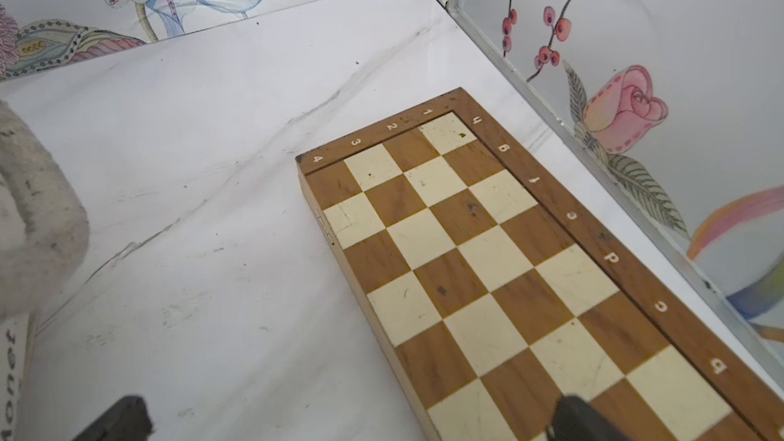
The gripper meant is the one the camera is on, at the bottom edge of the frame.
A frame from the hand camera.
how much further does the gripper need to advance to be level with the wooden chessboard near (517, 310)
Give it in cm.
8.2
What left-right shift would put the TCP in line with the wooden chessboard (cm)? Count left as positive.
-7.5
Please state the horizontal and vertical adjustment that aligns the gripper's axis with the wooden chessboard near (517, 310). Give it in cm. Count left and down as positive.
(-7.5, 4.2)
